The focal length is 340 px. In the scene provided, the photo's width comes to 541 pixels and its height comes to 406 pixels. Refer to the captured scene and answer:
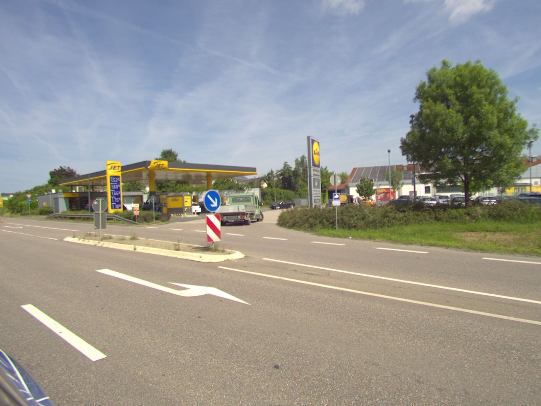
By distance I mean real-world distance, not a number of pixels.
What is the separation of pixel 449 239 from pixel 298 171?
2348 inches

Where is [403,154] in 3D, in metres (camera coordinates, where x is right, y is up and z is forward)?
(7.38, 2.63, 18.37)

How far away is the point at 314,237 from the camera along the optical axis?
52.6ft

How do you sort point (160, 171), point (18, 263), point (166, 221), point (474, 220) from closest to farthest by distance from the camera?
point (18, 263) → point (474, 220) → point (166, 221) → point (160, 171)

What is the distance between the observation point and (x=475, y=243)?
1222cm

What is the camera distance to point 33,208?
61.1m

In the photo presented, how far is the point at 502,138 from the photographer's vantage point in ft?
46.7

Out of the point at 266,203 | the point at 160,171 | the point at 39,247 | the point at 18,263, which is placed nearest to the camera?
the point at 18,263

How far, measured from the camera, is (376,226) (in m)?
16.3

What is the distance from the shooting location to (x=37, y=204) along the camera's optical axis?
6193cm

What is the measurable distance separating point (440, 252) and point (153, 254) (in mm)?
8740

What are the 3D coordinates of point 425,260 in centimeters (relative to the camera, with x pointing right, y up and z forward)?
(408, -147, 876)

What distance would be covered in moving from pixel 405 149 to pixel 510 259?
9991 mm

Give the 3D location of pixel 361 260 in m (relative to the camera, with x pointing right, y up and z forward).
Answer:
(2.46, -1.48, 8.96)

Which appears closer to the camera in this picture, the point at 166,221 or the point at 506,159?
the point at 506,159

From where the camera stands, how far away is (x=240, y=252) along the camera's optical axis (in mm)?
10751

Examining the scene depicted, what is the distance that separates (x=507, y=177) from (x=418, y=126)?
5.67 meters

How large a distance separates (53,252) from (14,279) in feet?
16.0

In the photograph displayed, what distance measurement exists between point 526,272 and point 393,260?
115 inches

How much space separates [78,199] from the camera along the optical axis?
61480 mm

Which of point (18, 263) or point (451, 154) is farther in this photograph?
point (451, 154)

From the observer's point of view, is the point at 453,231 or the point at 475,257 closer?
the point at 475,257

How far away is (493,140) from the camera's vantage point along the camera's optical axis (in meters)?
14.2
